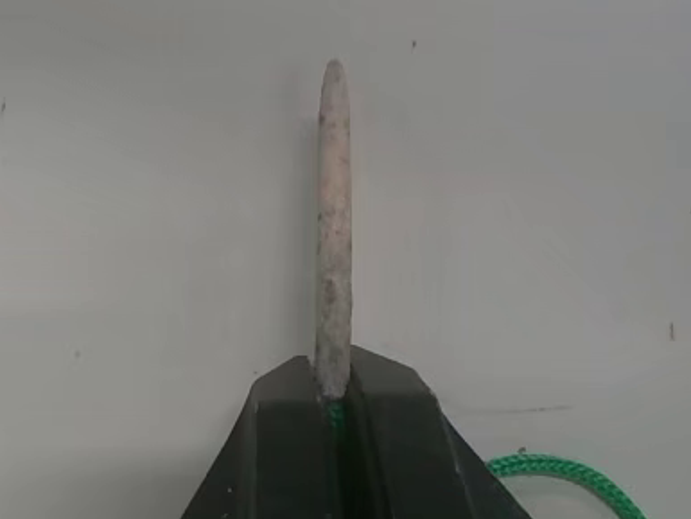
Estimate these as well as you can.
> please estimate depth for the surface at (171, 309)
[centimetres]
10.4 centimetres.
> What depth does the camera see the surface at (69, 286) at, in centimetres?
10.4 centimetres.
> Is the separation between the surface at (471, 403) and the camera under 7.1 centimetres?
No.
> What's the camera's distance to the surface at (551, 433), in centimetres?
9.9 centimetres.
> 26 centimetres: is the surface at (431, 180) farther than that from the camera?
No.
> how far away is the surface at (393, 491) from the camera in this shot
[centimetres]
6.4 centimetres.
